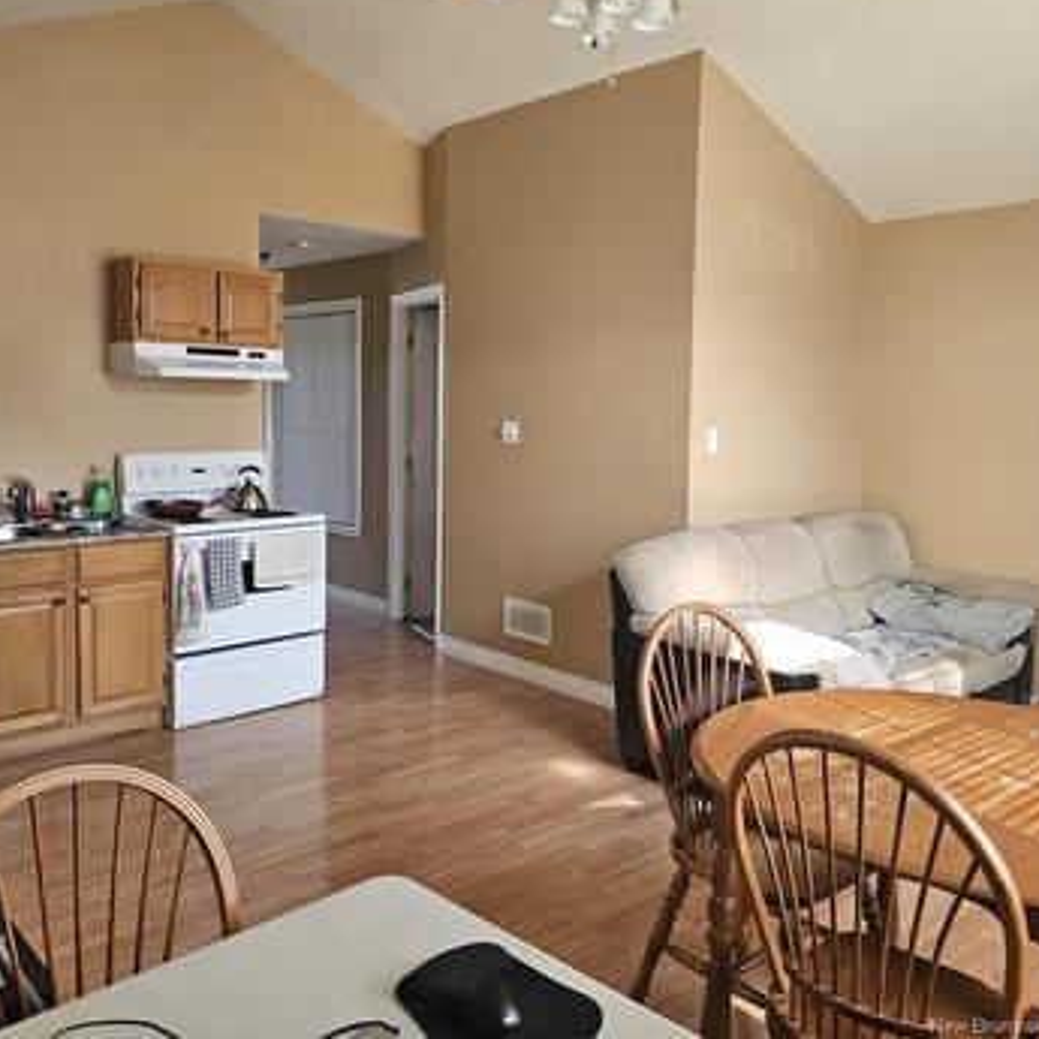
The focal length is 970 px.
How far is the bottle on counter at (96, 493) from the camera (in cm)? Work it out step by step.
Endpoints: (99, 466), (98, 520)
Physical size ≈ 25.3 cm
Size in the image = √((99 − 98)² + (520 − 466)²) = 54 px
Distance from the camera = focal length × physical size ÷ size in the image = 970 × 25.3 ÷ 54 = 454.5 cm
